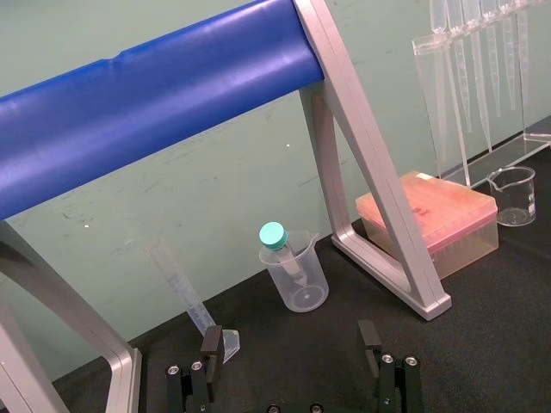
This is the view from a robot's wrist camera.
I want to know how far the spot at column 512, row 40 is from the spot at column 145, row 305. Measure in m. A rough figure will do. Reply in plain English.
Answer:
approx 0.74 m
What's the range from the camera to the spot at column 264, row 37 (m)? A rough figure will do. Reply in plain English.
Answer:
That's 0.24 m.
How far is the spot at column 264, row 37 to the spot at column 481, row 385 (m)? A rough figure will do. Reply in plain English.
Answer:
They're about 0.27 m apart.
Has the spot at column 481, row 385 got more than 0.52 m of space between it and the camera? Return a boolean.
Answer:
False
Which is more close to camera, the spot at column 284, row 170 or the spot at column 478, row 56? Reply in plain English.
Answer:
The spot at column 478, row 56 is closest.
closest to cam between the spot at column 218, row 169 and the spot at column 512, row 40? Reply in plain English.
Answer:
The closer one is the spot at column 512, row 40.
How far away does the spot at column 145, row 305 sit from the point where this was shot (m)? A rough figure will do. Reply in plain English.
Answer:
Depth: 0.72 m.
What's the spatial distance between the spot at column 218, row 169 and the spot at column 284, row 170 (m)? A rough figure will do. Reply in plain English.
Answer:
Straight line: 0.13 m.
